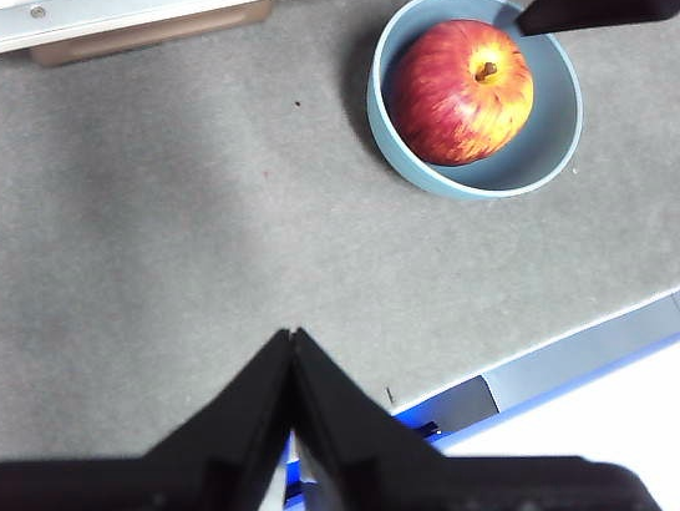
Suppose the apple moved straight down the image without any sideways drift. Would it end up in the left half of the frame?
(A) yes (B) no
(B) no
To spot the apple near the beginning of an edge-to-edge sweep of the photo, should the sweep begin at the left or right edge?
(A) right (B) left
(A) right
